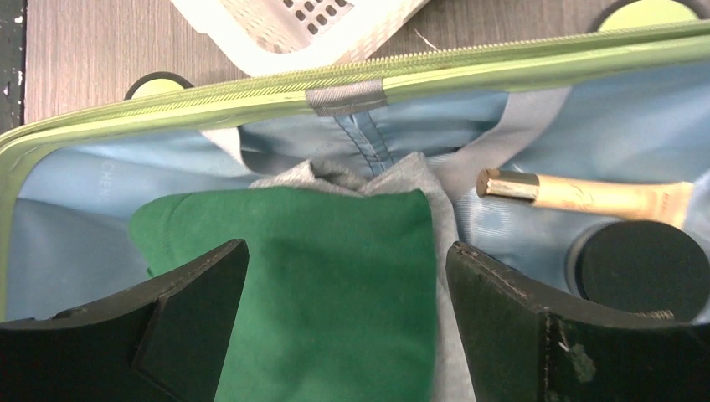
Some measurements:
Along the approach axis, how far is the gold tube at (586,195) ahead of the jaws? Use mm.

50 millimeters

Determine the axial distance between the fingertips and the grey garment at (410,172). Use mm.

51 millimeters

How much reach is still needed along the approach axis to get level with the round black cap at (640,268)? Use mm.

16 millimeters

